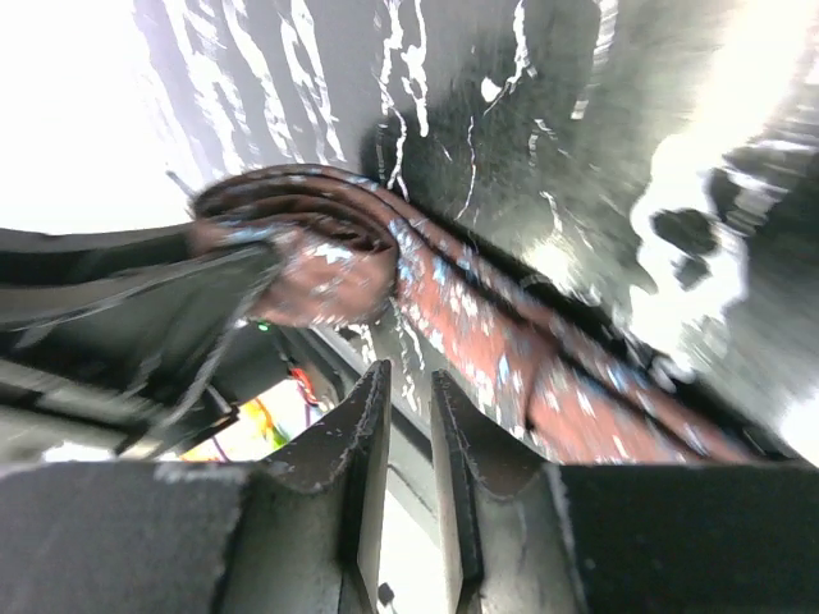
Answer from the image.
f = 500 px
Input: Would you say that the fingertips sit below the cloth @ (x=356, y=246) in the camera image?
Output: Yes.
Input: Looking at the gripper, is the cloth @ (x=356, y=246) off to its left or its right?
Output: Confirmed: left.
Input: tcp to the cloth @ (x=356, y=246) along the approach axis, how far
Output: The cloth @ (x=356, y=246) is 0.065 metres ahead.
